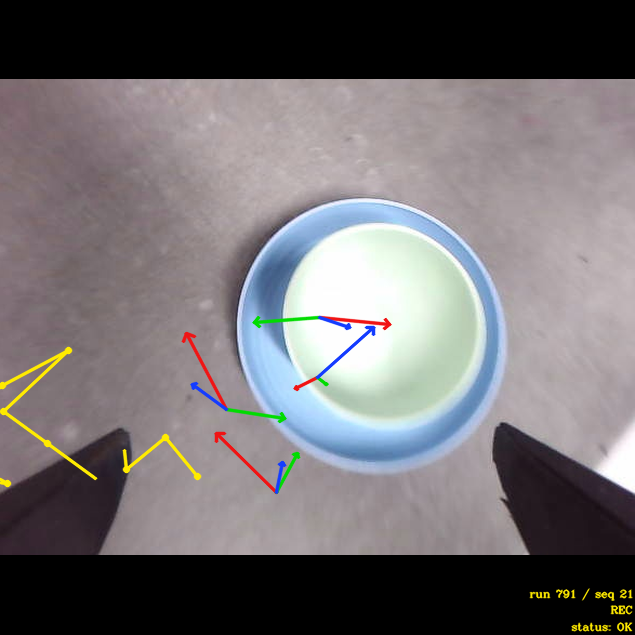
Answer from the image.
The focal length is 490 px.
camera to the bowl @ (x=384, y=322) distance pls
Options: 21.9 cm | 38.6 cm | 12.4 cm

38.6 cm

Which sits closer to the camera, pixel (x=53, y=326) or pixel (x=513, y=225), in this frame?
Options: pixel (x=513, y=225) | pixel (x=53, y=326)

pixel (x=53, y=326)

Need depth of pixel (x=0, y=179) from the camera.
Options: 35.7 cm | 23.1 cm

35.7 cm

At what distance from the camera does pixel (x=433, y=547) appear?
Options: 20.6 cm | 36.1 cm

36.1 cm

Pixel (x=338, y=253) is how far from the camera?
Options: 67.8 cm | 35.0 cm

35.0 cm

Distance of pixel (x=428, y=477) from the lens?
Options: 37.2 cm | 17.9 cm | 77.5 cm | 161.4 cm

37.2 cm

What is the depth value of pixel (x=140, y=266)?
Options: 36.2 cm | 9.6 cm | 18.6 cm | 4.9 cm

36.2 cm

